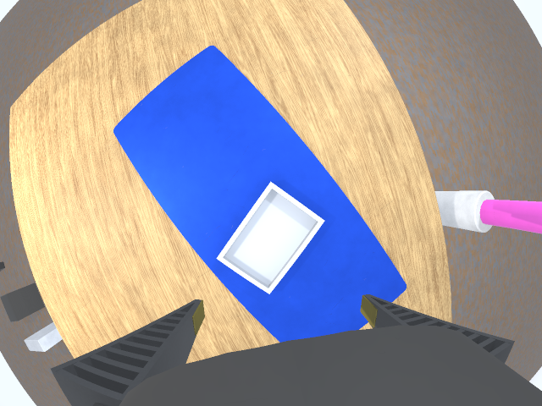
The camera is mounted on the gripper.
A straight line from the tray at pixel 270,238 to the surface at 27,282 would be 2297 mm long.
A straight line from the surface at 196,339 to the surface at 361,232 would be 354 mm long.
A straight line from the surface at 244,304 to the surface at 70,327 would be 475 mm long.
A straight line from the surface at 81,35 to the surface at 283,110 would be 2034 mm long.
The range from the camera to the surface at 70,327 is 367 mm.
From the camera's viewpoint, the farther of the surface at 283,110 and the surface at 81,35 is the surface at 81,35.
